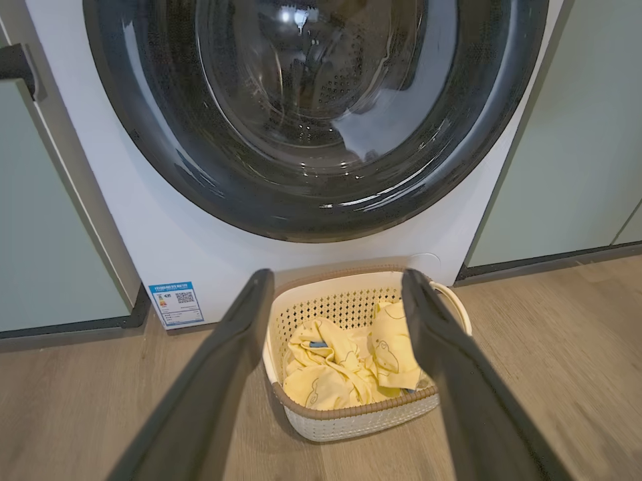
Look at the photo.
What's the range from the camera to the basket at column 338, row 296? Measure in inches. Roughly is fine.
approximately 23 inches
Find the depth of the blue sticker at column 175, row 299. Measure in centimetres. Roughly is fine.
approximately 57 centimetres
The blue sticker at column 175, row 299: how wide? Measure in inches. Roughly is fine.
approximately 3 inches
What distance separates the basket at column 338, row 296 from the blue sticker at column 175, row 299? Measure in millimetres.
approximately 284 millimetres
